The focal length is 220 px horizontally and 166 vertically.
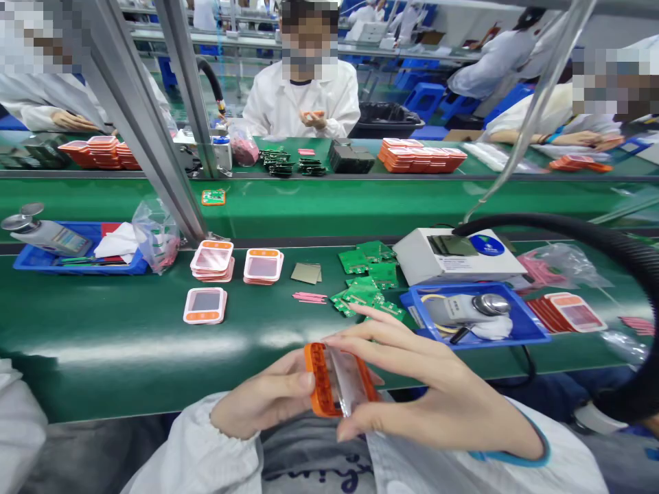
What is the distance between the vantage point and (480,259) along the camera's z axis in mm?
472

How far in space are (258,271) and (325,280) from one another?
0.16 metres

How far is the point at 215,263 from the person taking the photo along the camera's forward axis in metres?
0.36

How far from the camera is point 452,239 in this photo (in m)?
0.48

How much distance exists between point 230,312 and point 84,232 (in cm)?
38.8

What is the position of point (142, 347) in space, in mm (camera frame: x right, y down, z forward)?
(-306, 222, 303)

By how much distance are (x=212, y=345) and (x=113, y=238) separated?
1.082 feet

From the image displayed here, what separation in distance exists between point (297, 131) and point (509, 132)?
919mm

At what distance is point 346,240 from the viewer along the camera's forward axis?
0.57 meters

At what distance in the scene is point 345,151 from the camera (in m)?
0.75

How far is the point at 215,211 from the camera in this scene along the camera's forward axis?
0.79 m

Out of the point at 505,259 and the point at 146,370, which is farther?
the point at 505,259

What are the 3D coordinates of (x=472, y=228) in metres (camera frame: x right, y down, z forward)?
(0.246, -0.045, 0.465)

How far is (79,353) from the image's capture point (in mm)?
270

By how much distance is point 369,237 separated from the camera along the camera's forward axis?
0.59 metres

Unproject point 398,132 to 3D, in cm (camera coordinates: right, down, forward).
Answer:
(37.1, -85.7, 136.8)

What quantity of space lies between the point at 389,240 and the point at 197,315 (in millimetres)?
481

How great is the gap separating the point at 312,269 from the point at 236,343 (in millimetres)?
233

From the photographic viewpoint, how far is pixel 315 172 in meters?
0.71
